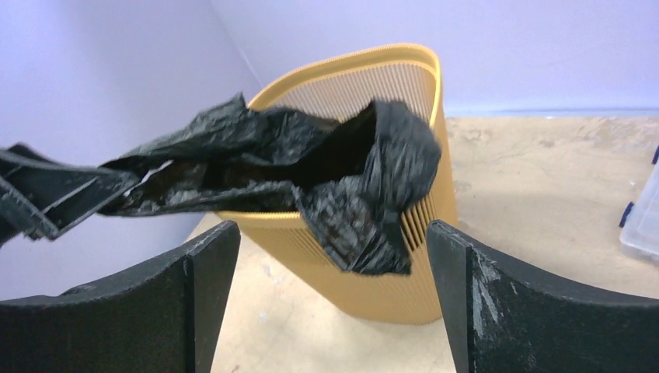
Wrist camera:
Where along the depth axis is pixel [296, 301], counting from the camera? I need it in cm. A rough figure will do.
Around 58cm.
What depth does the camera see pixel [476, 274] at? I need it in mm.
Around 99mm.
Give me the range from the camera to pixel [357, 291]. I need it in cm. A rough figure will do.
Around 41cm.
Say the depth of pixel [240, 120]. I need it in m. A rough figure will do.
Around 0.33m.
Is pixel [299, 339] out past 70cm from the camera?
No.
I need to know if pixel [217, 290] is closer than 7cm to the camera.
No.
